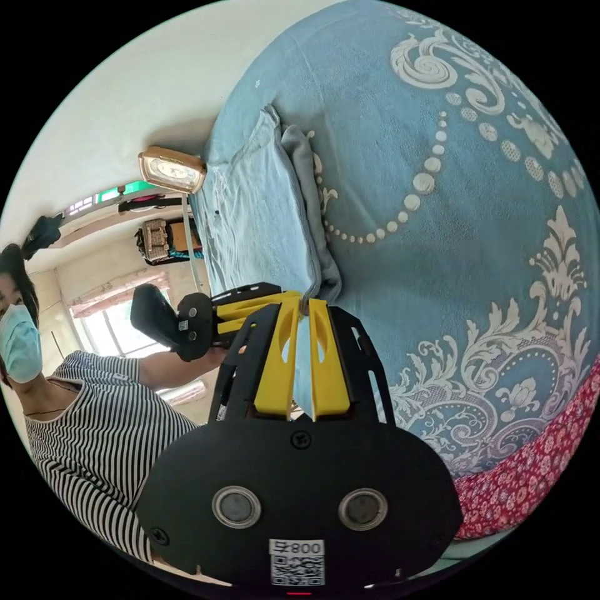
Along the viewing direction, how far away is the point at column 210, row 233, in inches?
about 38.3 inches
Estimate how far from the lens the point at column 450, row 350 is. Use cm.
about 16.8 centimetres
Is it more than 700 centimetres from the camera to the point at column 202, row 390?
no
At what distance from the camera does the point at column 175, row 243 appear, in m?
about 2.478 metres
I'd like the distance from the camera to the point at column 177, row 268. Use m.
about 3.271 metres
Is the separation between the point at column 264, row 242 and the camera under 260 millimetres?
no
